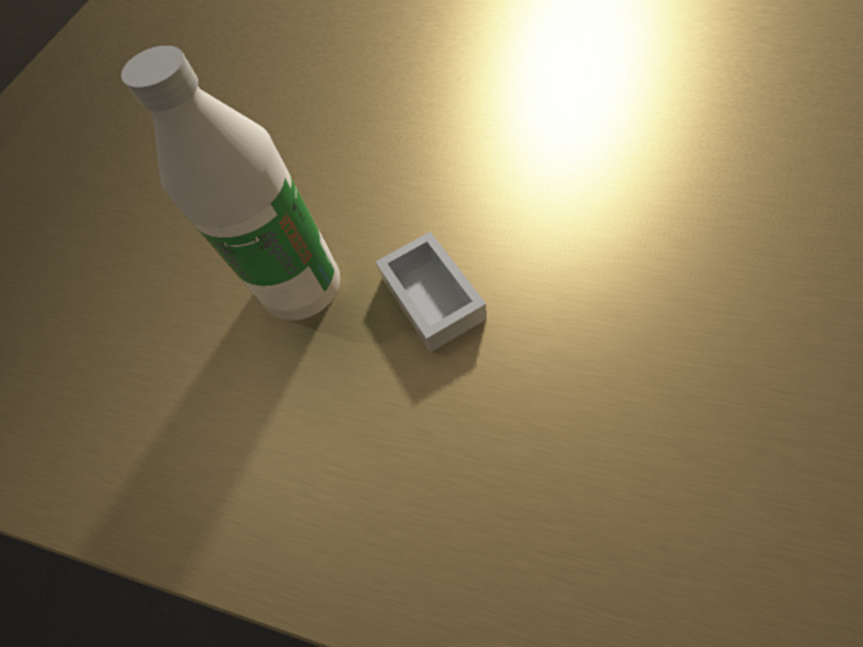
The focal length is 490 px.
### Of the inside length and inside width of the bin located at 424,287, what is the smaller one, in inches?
~1.4 inches

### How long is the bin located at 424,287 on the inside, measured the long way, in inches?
~2.5 inches

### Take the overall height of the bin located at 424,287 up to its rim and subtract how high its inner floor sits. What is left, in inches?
~0.6 inches

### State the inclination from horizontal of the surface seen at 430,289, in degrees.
~0 degrees

